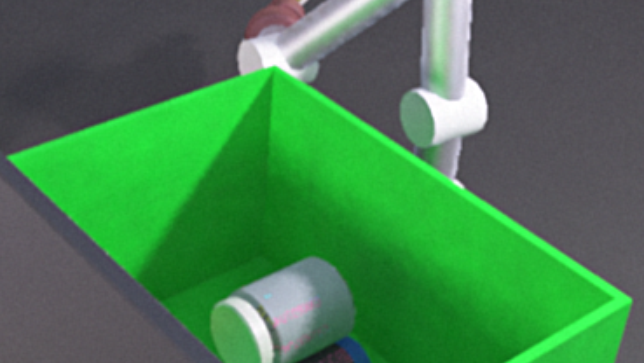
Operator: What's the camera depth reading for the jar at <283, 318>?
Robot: roughly 96.3cm
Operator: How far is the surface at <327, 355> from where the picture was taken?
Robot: roughly 101.3cm
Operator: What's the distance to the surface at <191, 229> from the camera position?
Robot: roughly 111.0cm
